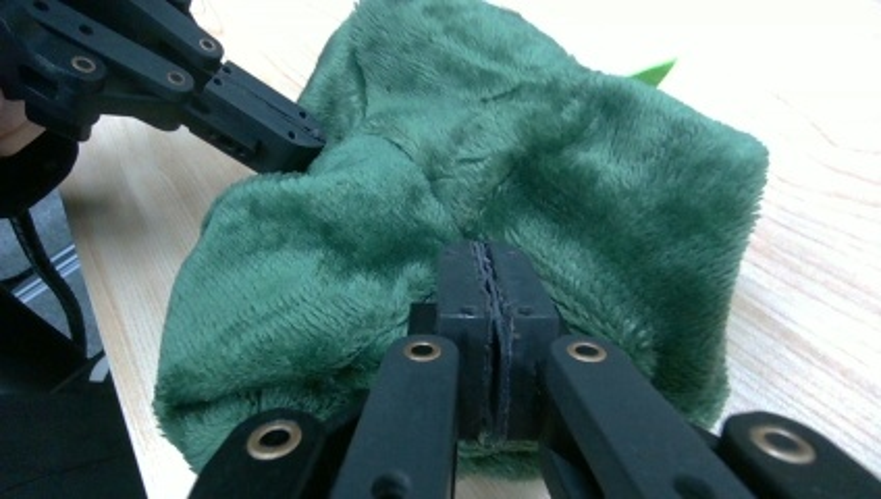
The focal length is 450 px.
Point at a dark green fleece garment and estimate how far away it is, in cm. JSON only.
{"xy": [497, 144], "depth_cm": 12.5}
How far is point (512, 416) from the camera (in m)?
0.077
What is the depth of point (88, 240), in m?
0.215
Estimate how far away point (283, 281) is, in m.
0.117
